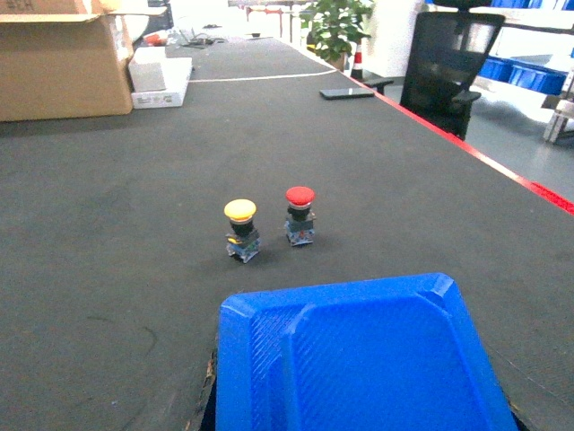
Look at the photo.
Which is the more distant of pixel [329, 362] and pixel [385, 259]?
Pixel [385, 259] is further.
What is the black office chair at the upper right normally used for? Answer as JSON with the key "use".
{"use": "sitting"}
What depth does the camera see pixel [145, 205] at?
The depth is 61.7 cm.
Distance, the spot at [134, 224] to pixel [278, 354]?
Around 56.2 cm.
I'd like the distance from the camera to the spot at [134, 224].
Depth: 56.8 cm.
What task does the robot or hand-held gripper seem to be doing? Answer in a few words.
Holding or moving a blue object
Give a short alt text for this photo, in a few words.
Blue object above a dark work surface
